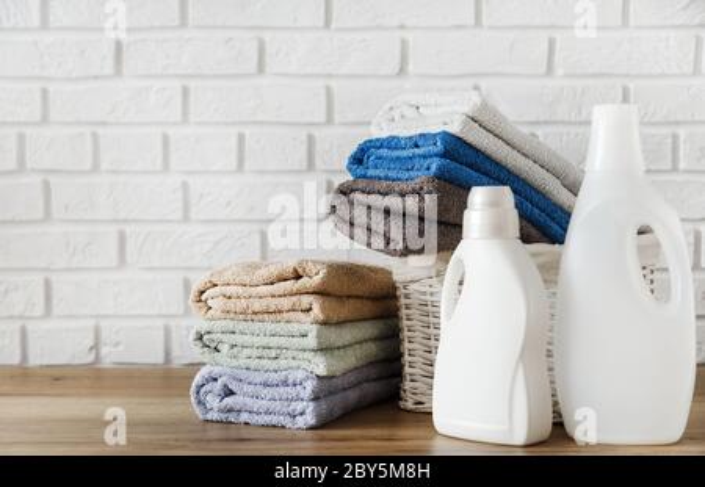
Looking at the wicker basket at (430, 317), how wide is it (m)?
0.30 m
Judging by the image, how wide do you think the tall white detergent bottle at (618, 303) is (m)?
0.13 m
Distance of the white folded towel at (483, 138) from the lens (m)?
1.69 m
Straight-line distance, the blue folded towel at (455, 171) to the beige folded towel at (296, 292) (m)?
0.21 m
